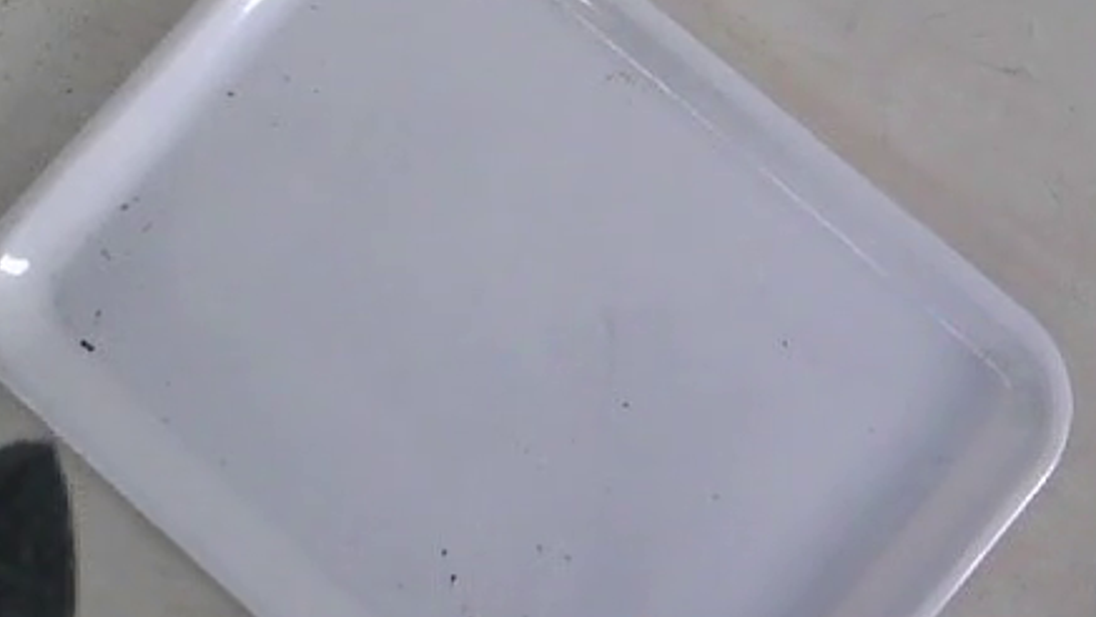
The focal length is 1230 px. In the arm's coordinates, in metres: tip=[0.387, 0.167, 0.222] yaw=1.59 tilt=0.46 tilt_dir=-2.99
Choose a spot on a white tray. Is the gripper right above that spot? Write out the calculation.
White tray: at (502, 347)
Spot straight below the gripper: (640, 397)
Error right in the picture ~ -0.039 m
Error up in the picture ~ 0.014 m
Picture right, in the arm's axes = (cos(yaw), sin(yaw)) = (cos(1.59), sin(1.59)) = (-0.019, 1.000)
Picture up, in the arm's axes = (-sin(yaw), cos(yaw)) = (-1.000, -0.019)
Move = error right * picture right + error up * picture up = -0.039 * (-0.019, 1.000) + 0.014 * (-1.000, -0.019) = (-0.013, -0.039) m
Target = tip + move = (0.387, 0.167) + (-0.013, -0.039) = (0.374, 0.128) m
Length of the move = sqrt((-0.013)**2 + (-0.039)**2) = 0.041 m
Lined up (within 0.02 m)? 0.041 >= 0.02, so no
